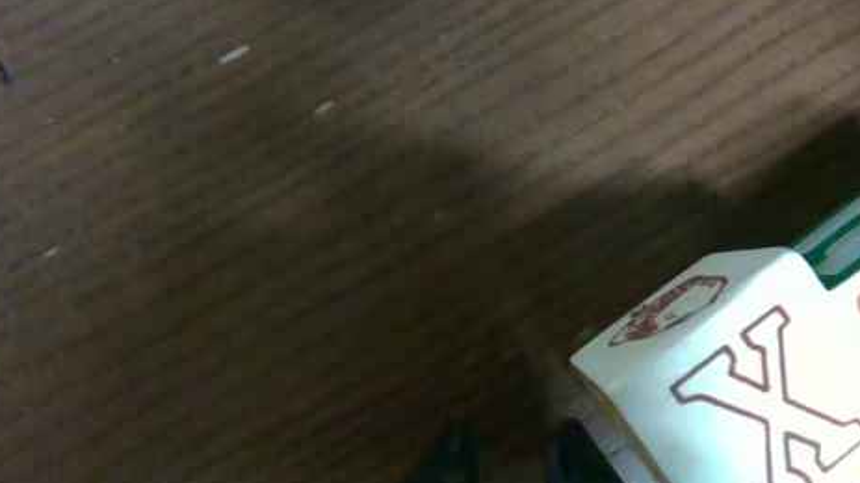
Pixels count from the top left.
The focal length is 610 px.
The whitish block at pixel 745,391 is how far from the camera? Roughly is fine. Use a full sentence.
The whitish block at pixel 745,391 has a depth from the camera of 0.07 metres.
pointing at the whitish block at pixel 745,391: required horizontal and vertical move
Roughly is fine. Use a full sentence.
To aim the arm at the whitish block at pixel 745,391, jog it 0.03 metres right and 0.02 metres up.
